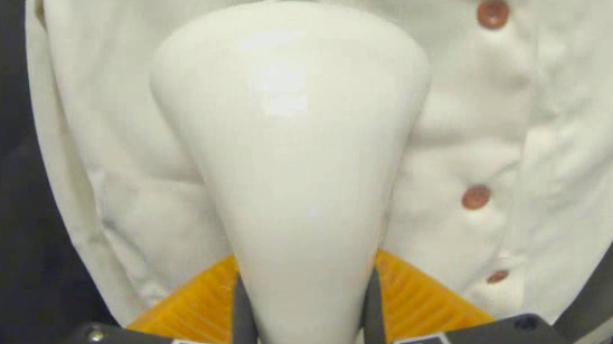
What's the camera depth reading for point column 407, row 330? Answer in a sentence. From the lens, point column 407, row 330 is about 9.0 cm away.
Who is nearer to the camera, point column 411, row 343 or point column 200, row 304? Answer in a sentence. Between point column 200, row 304 and point column 411, row 343, the nearer to the camera turns out to be point column 411, row 343.
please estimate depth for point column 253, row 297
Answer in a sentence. From the viewpoint of this photo, point column 253, row 297 is 11.5 cm away.
